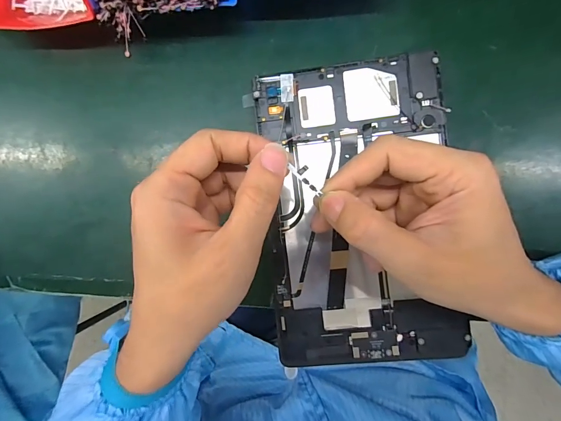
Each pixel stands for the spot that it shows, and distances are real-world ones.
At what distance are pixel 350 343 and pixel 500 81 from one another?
0.255 m

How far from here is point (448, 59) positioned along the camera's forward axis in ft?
0.993

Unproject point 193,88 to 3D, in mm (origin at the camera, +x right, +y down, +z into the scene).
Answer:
(-82, -113, 306)

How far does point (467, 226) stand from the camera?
0.567 ft

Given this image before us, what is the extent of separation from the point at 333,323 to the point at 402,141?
0.169 meters

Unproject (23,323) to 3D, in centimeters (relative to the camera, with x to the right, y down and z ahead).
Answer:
(-39.8, 17.4, 49.1)

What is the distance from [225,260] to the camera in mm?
157

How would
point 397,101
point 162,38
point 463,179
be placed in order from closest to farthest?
1. point 463,179
2. point 397,101
3. point 162,38

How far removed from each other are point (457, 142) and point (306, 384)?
0.272m

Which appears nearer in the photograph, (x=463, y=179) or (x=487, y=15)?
(x=463, y=179)

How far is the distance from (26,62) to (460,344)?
46.2 centimetres

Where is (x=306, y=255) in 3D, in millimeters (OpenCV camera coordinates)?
(21, 38, 283)

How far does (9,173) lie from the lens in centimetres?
31.1

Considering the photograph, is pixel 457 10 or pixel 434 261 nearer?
pixel 434 261

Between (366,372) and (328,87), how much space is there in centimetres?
30.5

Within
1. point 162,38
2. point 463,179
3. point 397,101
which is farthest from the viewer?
point 162,38

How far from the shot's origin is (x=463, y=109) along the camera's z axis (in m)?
0.306

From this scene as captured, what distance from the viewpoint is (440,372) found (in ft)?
1.350

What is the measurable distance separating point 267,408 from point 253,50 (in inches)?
13.80

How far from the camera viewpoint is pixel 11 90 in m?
0.310

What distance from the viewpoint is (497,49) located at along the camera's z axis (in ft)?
0.979

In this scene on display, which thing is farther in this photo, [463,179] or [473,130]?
[473,130]

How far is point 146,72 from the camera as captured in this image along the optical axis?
0.997 feet
